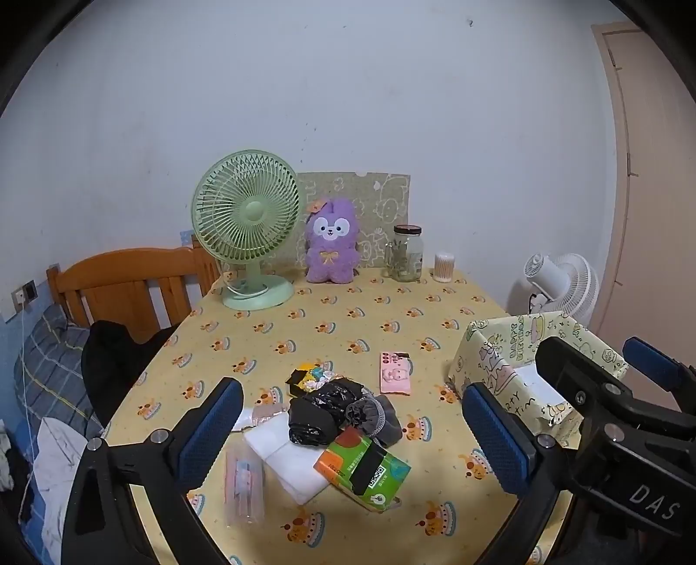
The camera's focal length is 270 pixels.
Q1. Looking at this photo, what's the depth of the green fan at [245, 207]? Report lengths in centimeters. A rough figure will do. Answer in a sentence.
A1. The estimated depth of the green fan at [245, 207] from the camera is 42cm.

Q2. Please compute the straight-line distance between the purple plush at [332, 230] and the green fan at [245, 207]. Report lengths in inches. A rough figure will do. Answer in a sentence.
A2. Taking depth into account, the purple plush at [332, 230] and the green fan at [245, 207] are 11in apart.

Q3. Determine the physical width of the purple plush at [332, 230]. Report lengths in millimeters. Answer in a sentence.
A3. Side to side, the width of the purple plush at [332, 230] is about 124mm.

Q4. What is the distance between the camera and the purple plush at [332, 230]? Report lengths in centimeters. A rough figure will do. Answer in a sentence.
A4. From where the picture was taken, the purple plush at [332, 230] is about 65cm away.

